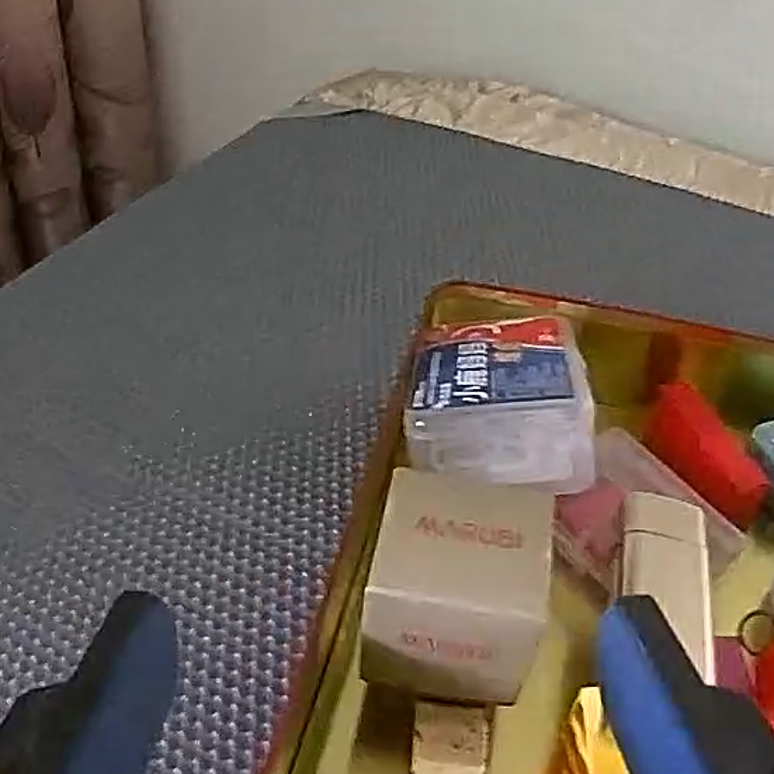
> The item at (710, 445) and the grey dotted mat at (148, 389): which one is nearer to the camera? Use a full sentence.
Measured from the camera, the closer of the item at (710, 445) and the grey dotted mat at (148, 389) is the item at (710, 445).
> Based on this photo, what's the distance between the item at (710, 445) and the beige box at (464, 586) (mm)? Use a full sentence.
The segment joining the item at (710, 445) and the beige box at (464, 586) has a length of 153 millimetres.
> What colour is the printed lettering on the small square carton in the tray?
Red or reddish-orange
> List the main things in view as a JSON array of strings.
["grey textured mat", "yellow tray with a reddish rim", "beige box", "clear plastic container with a blue and red label", "red object", "cream-coloured stick-shaped object", "blue and black gripper fingers", "pale wall"]
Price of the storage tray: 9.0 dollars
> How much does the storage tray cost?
The storage tray costs 9.0 dollars.
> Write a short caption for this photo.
Gripper reaching over a tray of small items
> To pick up the beige box at (464, 586), how wide is it across (mm)? Use a full sentence.
The true width of the beige box at (464, 586) is 47 millimetres.
